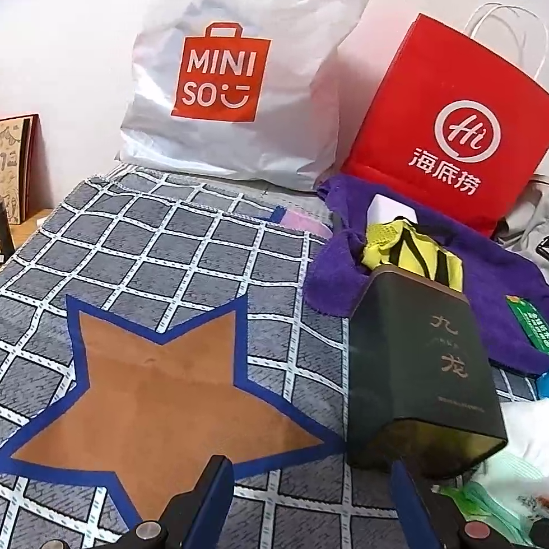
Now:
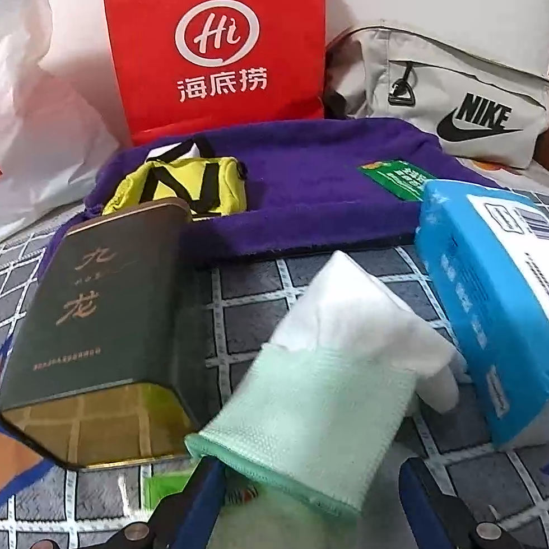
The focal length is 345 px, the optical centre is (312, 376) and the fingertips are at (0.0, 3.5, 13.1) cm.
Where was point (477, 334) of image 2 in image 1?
out of view
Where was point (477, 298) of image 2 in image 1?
out of view
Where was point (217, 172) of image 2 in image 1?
[446, 264]
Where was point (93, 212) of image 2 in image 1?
[358, 237]
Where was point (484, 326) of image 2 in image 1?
out of view
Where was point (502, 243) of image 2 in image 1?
out of view
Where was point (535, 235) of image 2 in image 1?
out of view
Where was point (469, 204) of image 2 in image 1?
out of view
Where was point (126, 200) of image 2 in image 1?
[389, 248]
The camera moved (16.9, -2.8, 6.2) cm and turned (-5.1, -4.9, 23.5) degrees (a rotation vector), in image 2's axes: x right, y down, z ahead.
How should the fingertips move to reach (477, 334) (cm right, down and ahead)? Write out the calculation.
Same point in image 1: out of view, so can't triangulate
Depth ≈ 15.7 cm
Right of the camera ≈ 8.2 cm
Down from the camera ≈ -2.1 cm
From the fingertips = (right, down, depth) − fingertips = (8.2, -2.1, 15.7) − (0.0, 3.5, 13.1) = (8.2, -5.6, 2.6) cm
Between the fingers? no
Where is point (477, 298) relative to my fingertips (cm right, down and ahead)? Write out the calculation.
Same point in image 1: out of view, so can't triangulate
Depth ≈ 15.1 cm
Right of the camera ≈ 8.0 cm
Down from the camera ≈ -3.8 cm
From the fingertips = (right, down, depth) − fingertips = (8.0, -3.8, 15.1) − (0.0, 3.5, 13.1) = (8.0, -7.3, 2.0) cm
Between the fingers? no
